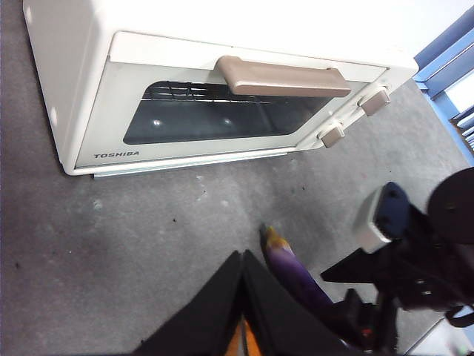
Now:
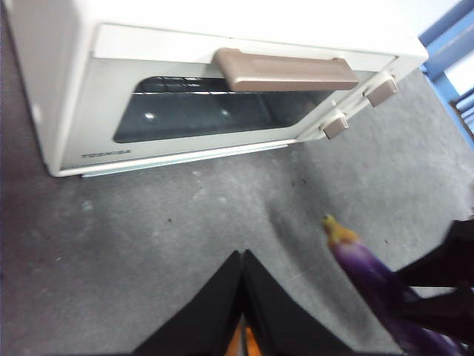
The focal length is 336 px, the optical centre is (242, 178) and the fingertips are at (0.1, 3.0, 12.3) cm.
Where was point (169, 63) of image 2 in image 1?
[176, 68]
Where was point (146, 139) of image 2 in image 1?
[154, 141]
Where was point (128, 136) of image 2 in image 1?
[137, 138]
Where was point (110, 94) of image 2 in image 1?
[123, 96]
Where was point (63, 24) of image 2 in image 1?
[84, 32]
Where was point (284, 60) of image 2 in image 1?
[281, 68]
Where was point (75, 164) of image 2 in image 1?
[88, 163]
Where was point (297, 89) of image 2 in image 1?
[294, 94]
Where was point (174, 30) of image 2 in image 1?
[182, 38]
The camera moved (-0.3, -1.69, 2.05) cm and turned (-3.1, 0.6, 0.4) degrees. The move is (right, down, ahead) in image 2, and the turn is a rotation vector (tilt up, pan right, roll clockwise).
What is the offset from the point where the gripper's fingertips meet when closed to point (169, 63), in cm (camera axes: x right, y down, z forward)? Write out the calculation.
In image 1: (176, 68)
Lens distortion: small
With the camera's turn undone = (176, 68) rotated by (3.1, -0.6, -0.4) degrees = (170, 48)
Disparity in y = 48 − 63 = -15 px
Pixels from centre = 48 − 178 = -130 px
Depth = (focal length × move down − pixels from centre × move ahead) ÷ disparity = (336 × (-1.69) − (-130) × 2.05) ÷ (-15) = (-567.84 − (-266.5)) ÷ (-15) = -301.34 ÷ (-15) = 20.1 cm
Right of the camera = (x − centre x) × depth ÷ focal length = (169 − 242) × 20.1 ÷ 336 = -4.4 cm
Down from the camera = (y − centre y) × depth ÷ focal length = (63 − 178) × 20.1 ÷ 336 = -6.9 cm
From the fingertips = (right, down, depth) − fingertips = (-4.4, -6.9, 20.1) − (0.1, 3.0, 12.3) = (-4.5, -9.9, 7.8) cm
Between the fingers? no
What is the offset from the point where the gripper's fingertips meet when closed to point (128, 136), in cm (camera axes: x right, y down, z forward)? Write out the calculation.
In image 1: (137, 138)
Lens distortion: small
With the camera's turn undone = (137, 138) rotated by (3.1, -0.6, -0.4) degrees = (132, 120)
Disparity in y = 120 − 136 = -16 px
Pixels from centre = 120 − 178 = -58 px
Depth = (focal length × move down − pixels from centre × move ahead) ÷ disparity = (336 × (-1.69) − (-58) × 2.05) ÷ (-16) = (-567.84 − (-118.9)) ÷ (-16) = -448.94 ÷ (-16) = 28.1 cm
Right of the camera = (x − centre x) × depth ÷ focal length = (128 − 242) × 28.1 ÷ 336 = -9.5 cm
Down from the camera = (y − centre y) × depth ÷ focal length = (136 − 178) × 28.1 ÷ 336 = -3.5 cm
From the fingertips = (right, down, depth) − fingertips = (-9.5, -3.5, 28.1) − (0.1, 3.0, 12.3) = (-9.6, -6.5, 15.8) cm
Between the fingers? no
